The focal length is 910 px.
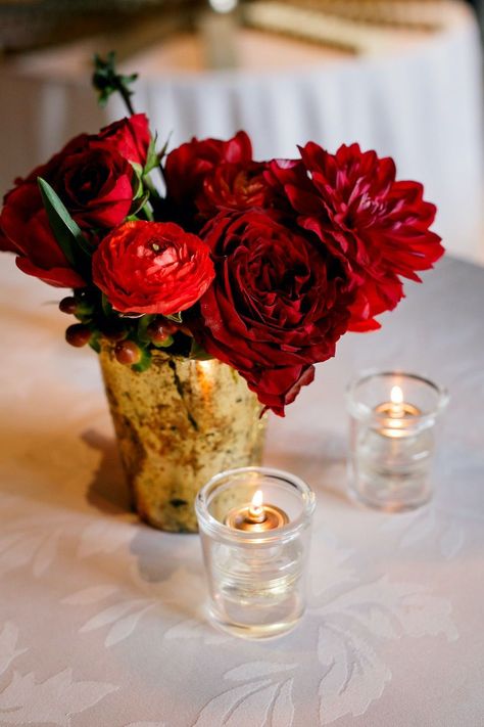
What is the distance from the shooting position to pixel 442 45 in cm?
193

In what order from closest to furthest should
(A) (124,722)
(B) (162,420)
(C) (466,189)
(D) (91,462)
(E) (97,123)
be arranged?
(A) (124,722), (B) (162,420), (D) (91,462), (E) (97,123), (C) (466,189)

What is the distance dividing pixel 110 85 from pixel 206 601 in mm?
395

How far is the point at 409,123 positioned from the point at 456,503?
4.78ft

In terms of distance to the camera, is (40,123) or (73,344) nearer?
(73,344)

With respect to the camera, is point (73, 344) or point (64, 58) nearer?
point (73, 344)

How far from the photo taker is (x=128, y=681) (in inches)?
20.8

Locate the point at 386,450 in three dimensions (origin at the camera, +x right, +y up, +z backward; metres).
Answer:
(0.11, -0.07, -0.69)

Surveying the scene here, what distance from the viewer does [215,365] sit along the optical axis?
1.96 ft

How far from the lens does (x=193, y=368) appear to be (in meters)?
0.59

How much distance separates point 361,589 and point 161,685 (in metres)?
0.15

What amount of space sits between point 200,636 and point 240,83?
133cm

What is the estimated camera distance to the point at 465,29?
2.02 metres

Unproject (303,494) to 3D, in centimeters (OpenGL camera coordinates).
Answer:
(4, -8, -58)

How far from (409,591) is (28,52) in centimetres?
161

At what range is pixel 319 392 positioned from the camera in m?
0.84

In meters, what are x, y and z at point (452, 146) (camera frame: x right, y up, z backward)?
(0.50, 0.52, -2.17)

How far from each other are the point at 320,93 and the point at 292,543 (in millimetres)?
1375

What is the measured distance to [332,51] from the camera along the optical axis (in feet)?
6.25

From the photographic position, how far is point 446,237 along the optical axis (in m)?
2.38

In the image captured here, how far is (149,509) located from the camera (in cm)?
66

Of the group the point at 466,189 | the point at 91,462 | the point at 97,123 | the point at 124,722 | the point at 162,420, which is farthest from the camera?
the point at 466,189

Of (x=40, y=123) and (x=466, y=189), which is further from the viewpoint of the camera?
(x=466, y=189)
